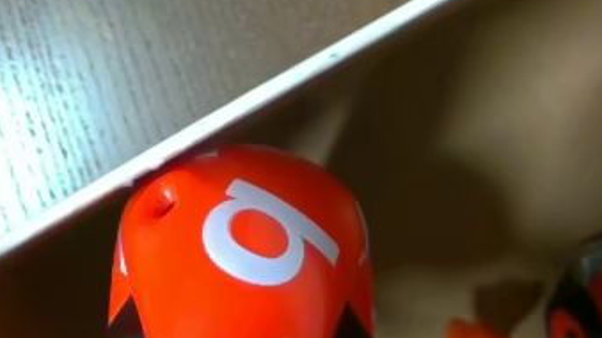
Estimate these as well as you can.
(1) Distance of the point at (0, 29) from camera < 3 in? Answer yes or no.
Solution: No.
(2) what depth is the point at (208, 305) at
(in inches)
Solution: 2.9 in.
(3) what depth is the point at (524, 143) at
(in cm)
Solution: 18.3 cm.
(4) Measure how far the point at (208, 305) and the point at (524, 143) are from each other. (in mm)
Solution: 138 mm.
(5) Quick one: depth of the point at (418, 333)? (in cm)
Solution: 18.8 cm.
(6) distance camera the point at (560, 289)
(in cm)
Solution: 18.5 cm.
